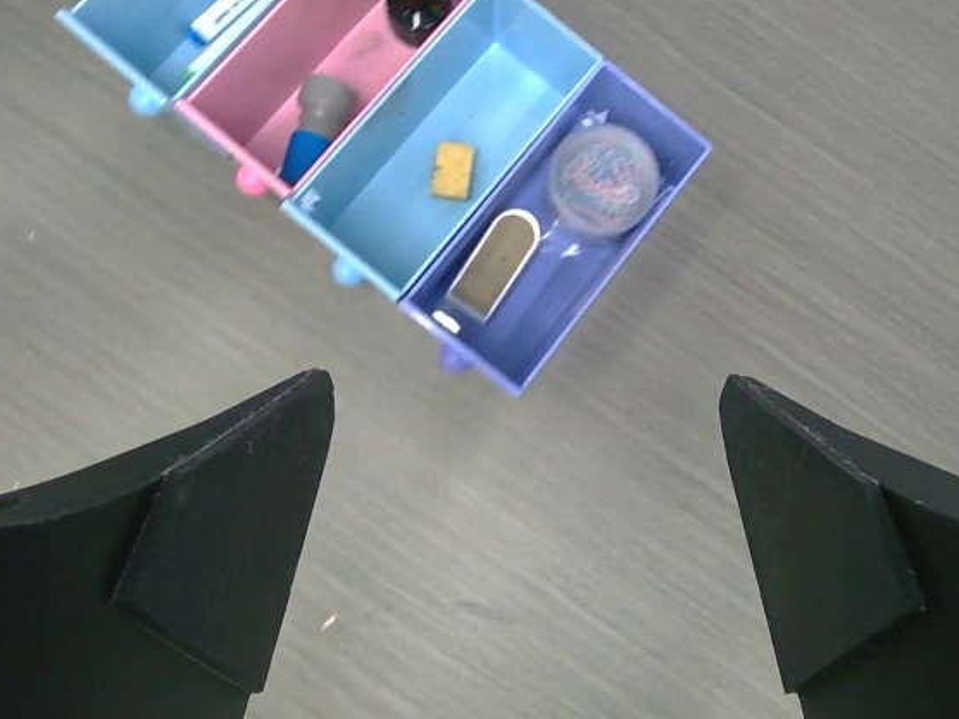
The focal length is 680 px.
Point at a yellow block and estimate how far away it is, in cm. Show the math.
Pixel: (454, 157)
Edges: (450, 199), (456, 144)
Span in the image = √((456 − 450)² + (199 − 144)²) = 55 px
True span ≈ 3.3 cm
Distance from the camera = focal length × true span ÷ span in the image = 680 × 3.3 ÷ 55 = 40.8 cm
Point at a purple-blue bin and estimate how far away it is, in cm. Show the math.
Pixel: (557, 287)
Edges: (445, 366), (661, 106)
Span in the image = √((661 − 445)² + (366 − 106)²) = 338 px
True span ≈ 18.8 cm
Distance from the camera = focal length × true span ÷ span in the image = 680 × 18.8 ÷ 338 = 37.8 cm
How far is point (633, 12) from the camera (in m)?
0.43
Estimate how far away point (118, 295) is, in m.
0.39
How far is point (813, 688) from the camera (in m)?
0.10
